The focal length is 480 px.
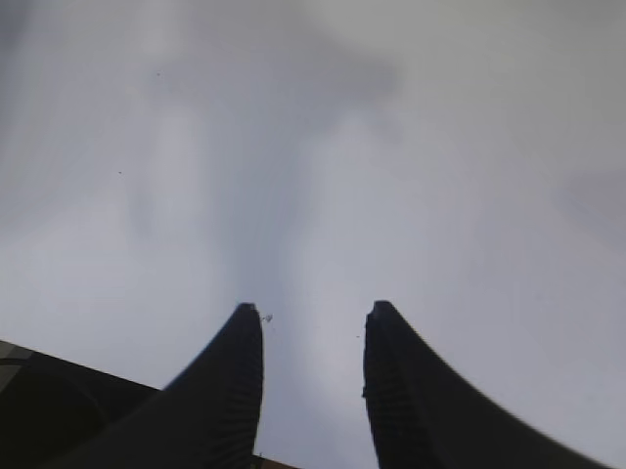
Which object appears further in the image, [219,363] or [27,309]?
[27,309]

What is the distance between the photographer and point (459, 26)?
0.335 metres

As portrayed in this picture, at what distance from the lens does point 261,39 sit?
336 mm

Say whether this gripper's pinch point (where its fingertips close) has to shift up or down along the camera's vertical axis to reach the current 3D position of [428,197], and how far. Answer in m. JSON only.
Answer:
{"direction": "up", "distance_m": 0.038}

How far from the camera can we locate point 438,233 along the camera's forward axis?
343 mm

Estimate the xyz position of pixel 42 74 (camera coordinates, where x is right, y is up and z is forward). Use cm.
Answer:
(-19.0, 9.9, 33.7)

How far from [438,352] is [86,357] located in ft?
0.826

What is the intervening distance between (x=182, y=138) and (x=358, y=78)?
0.428 feet

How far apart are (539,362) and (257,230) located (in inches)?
8.78

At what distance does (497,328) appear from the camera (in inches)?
13.62

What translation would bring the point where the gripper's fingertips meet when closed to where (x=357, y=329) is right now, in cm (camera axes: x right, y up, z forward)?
(3.2, -5.7, 22.5)

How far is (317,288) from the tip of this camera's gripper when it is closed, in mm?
225

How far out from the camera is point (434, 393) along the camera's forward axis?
3.06 inches

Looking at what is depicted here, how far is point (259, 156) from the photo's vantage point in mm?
340

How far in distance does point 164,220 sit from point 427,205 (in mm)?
187

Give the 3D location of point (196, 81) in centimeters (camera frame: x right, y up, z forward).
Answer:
(-8.3, 9.4, 33.7)

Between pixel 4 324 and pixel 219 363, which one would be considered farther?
pixel 4 324

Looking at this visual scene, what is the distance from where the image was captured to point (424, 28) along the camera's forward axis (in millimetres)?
335

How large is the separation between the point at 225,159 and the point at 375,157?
10.6 centimetres

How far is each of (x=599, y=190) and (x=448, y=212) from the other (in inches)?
4.18

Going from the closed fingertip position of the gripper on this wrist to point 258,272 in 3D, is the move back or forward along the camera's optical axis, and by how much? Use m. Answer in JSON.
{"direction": "forward", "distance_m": 0.223}

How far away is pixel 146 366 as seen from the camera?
34.6 cm

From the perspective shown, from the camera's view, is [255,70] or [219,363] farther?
[255,70]

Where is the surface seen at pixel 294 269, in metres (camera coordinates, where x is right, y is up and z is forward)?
(-0.014, -0.038, 0.344)

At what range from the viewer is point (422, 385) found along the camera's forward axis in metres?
0.080
